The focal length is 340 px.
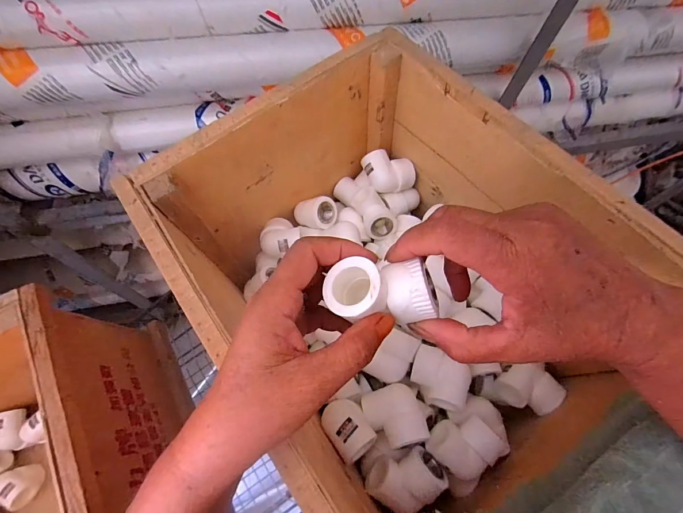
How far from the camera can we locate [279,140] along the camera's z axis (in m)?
0.350

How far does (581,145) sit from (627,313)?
37.59 inches

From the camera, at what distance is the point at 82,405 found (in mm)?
332

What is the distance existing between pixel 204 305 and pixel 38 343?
0.727 feet

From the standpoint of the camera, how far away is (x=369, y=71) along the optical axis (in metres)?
0.357

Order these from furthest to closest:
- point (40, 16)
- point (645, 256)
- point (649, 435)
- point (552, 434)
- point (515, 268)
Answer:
point (40, 16) → point (552, 434) → point (645, 256) → point (649, 435) → point (515, 268)

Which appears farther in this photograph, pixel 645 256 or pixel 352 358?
pixel 645 256

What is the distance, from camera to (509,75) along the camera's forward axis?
671mm

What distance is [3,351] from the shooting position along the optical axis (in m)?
0.358

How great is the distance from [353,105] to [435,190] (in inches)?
5.88

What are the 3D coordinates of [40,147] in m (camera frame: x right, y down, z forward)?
(-0.548, -0.199, 0.614)

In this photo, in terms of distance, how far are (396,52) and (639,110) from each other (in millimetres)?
965

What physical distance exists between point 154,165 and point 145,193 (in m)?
0.028

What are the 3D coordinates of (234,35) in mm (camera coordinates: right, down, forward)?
(-172, -354, 541)

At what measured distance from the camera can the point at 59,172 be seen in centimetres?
67.1

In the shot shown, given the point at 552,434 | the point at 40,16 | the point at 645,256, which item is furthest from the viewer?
the point at 40,16

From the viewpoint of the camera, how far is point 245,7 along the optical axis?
1.697 ft

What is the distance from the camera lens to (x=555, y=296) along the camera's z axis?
0.527 ft

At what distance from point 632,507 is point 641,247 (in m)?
0.170

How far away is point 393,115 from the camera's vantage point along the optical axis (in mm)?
410

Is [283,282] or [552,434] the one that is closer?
[283,282]

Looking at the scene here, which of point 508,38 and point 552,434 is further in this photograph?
point 508,38

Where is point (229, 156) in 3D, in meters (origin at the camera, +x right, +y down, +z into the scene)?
(-0.107, -0.096, 0.321)
